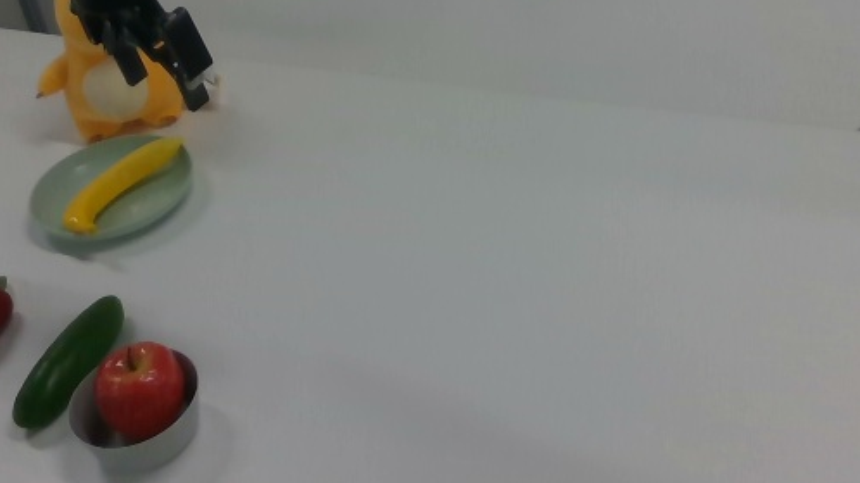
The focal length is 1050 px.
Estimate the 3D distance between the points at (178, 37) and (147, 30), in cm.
3.4
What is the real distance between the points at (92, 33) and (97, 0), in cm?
11.1
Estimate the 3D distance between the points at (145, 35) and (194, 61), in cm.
4.7
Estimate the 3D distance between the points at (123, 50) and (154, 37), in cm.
8.8
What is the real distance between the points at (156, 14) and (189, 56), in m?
0.05
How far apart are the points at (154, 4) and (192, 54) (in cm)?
5.6
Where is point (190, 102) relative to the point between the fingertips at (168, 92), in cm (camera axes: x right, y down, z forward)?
2.9, 1.1, -4.2
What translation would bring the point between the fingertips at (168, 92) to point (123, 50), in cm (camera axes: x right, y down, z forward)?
-4.3, -3.9, 0.3
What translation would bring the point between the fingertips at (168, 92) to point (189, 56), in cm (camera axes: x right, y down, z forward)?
3.0, -3.0, -5.9
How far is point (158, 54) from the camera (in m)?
0.90
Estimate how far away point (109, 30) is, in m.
0.92
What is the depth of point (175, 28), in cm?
87.2
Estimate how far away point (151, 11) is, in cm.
88.8
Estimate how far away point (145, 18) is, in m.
0.88
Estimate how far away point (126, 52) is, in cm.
97.9
